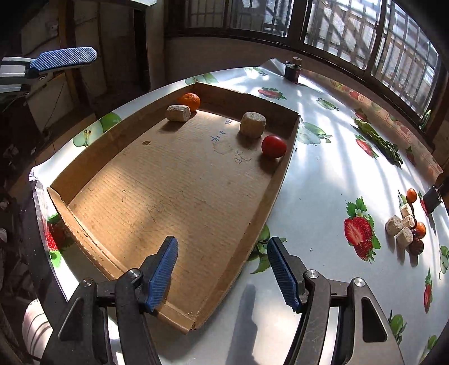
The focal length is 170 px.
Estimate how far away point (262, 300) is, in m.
0.116
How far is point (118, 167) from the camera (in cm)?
18.2
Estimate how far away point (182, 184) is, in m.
0.173
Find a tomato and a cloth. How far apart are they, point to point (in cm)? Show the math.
Tomato: at (274, 146), depth ≈ 19.6 cm
Cloth: at (317, 185), depth ≈ 19.1 cm
Gap in the image plane ≈ 7.3 cm
Depth gap = 19.6 - 19.1 = 0.5 cm
Distance = √(gap in the image plane² + depth gap²) = √(7.3² + 0.5²) = 7.3 cm
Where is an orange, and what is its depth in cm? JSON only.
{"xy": [190, 101], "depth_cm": 24.7}
